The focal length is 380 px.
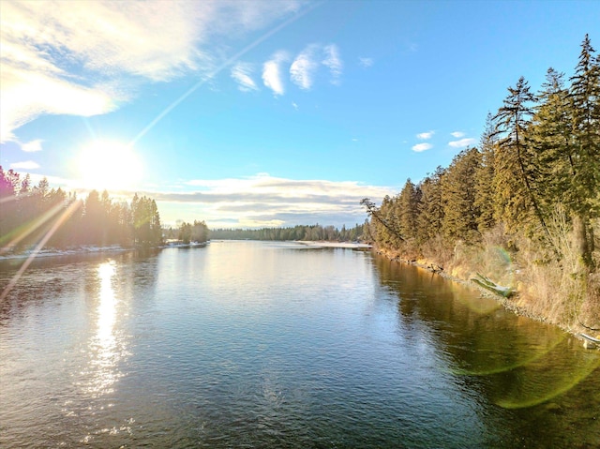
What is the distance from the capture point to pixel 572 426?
13.7 meters

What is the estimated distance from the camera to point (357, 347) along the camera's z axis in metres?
23.2

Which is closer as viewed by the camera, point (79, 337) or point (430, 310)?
point (79, 337)

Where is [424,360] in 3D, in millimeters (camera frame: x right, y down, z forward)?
(6902, 7553, 20875)

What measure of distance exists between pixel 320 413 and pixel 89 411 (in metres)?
8.91

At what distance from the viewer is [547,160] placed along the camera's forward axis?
31.5 m

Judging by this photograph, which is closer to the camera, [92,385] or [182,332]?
[92,385]

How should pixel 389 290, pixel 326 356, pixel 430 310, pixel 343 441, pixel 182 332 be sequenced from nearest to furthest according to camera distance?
pixel 343 441 < pixel 326 356 < pixel 182 332 < pixel 430 310 < pixel 389 290

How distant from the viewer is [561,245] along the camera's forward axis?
29.4 m

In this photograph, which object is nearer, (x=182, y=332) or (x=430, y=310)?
(x=182, y=332)

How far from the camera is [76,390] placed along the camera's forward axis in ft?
53.3

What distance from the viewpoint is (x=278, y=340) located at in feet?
79.5

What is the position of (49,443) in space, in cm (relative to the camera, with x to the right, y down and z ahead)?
(-815, 713, 1221)

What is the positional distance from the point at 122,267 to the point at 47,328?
43786 millimetres

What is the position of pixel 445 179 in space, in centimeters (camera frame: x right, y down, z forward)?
(2796, -863, 7206)

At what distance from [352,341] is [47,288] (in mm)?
36529

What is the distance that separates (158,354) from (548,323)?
90.0ft

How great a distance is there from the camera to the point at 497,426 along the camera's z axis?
13.8 m

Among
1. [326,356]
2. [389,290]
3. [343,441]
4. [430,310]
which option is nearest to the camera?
[343,441]

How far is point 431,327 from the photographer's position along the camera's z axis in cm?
2808

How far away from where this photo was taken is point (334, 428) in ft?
44.6

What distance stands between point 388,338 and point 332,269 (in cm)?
4775

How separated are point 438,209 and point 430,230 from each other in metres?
5.17
